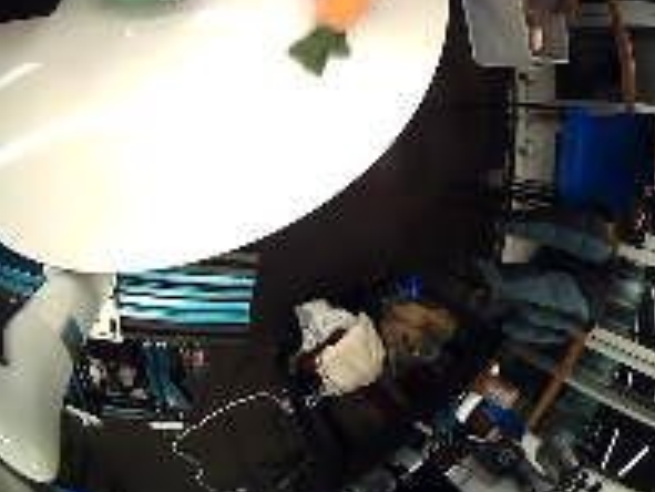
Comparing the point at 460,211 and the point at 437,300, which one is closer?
the point at 437,300

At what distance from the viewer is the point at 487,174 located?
1.694m

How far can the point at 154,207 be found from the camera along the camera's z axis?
0.276m

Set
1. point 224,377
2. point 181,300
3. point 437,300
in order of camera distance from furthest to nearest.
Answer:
point 224,377
point 437,300
point 181,300

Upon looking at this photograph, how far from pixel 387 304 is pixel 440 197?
2.774 feet

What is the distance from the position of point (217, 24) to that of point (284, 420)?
1964 millimetres

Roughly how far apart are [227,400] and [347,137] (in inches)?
61.99

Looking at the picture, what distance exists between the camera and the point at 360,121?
0.356 metres

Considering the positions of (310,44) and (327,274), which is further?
(327,274)

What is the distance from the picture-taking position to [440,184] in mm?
1498

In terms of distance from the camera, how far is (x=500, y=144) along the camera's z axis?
1685mm

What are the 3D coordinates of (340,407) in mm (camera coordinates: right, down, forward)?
(69, 1017, 1423)

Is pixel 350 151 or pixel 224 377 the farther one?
pixel 224 377

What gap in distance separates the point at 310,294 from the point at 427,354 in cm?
76.8

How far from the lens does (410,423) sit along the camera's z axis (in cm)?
69.6

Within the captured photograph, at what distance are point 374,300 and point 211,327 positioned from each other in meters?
0.962

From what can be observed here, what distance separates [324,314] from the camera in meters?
1.142

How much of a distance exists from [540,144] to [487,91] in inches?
28.18

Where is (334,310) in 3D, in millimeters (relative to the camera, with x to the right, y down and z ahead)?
(28, 300, 1140)

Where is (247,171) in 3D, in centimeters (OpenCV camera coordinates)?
(-10.7, -9.7, 31.3)

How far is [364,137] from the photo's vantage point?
14.44 inches

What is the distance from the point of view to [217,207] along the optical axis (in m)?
0.311

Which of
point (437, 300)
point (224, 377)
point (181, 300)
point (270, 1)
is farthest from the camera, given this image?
point (224, 377)
